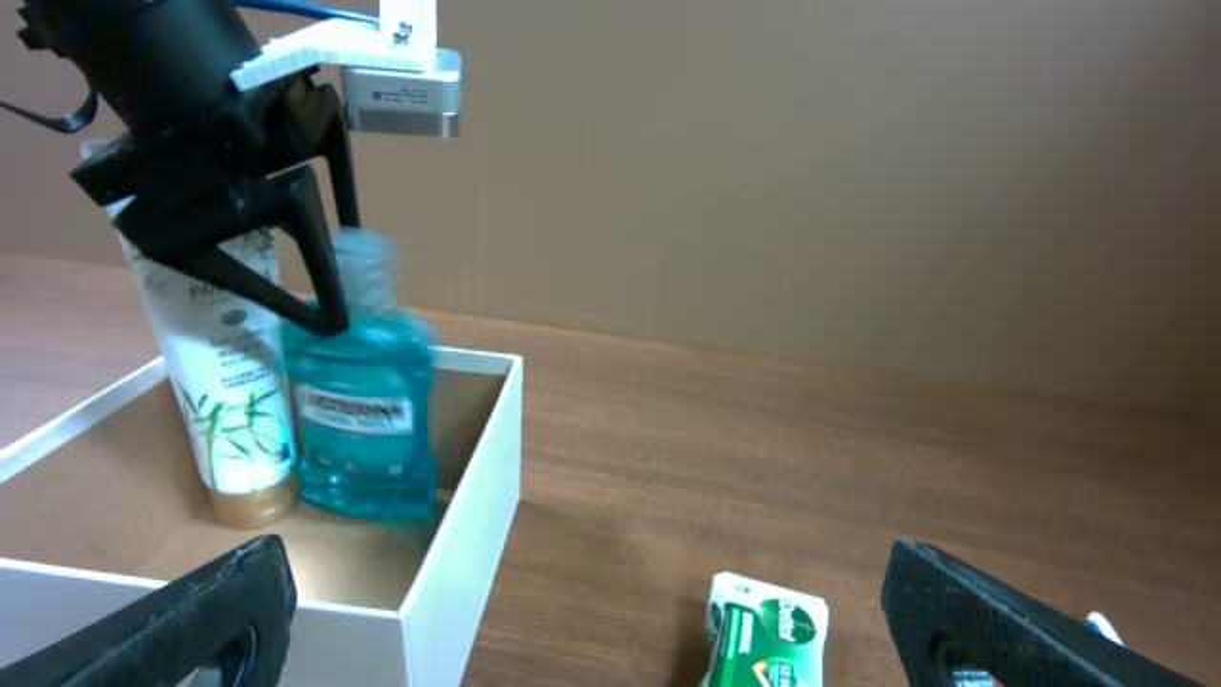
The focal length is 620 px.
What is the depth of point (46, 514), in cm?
26.6
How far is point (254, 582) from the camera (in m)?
0.083
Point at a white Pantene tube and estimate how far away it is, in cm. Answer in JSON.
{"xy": [218, 333], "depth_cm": 30.2}
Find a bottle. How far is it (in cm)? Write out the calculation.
Pixel: (363, 369)
Edge pixels: (290, 379), (433, 375)
Span in pixels = √((433 - 290)² + (379 - 375)²) = 143 px
Actual span ≈ 7.5 cm
Depth = focal length · actual span / span in pixels = 620 · 7.5 / 143 = 32.5 cm
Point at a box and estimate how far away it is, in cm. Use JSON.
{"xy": [111, 527], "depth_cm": 30.2}
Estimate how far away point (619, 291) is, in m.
0.624
